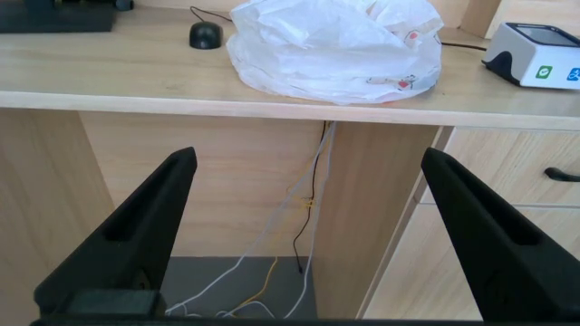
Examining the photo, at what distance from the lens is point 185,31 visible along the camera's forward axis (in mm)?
560

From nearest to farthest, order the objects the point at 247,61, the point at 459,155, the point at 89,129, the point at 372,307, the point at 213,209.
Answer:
the point at 247,61 < the point at 459,155 < the point at 372,307 < the point at 89,129 < the point at 213,209

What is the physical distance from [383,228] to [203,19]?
58.3cm

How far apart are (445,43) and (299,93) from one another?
1.521 feet

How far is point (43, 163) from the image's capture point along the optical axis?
0.731 metres

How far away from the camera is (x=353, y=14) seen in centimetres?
28.1

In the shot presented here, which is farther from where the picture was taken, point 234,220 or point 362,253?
point 234,220

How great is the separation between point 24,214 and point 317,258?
34.96 inches

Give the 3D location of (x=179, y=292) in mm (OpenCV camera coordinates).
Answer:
(-426, 478, 1154)

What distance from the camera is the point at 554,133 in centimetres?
37.8

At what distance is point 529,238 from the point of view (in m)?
0.084

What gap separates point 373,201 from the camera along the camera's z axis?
60.1 cm

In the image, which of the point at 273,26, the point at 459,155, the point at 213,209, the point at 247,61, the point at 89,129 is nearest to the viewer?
the point at 273,26

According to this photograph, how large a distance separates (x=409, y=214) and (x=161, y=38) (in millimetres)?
516

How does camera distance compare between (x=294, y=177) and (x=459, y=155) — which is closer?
(x=459, y=155)

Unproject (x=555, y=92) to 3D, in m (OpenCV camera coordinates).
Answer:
(0.396, -0.115, 0.429)

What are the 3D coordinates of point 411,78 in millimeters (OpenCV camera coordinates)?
(141, -106, 336)

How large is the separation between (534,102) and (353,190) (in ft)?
1.306

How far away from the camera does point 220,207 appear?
43.94 inches

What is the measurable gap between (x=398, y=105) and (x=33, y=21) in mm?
618

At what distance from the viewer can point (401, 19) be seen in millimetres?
445

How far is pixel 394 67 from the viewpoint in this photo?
0.316 m

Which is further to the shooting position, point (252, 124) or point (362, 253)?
point (252, 124)
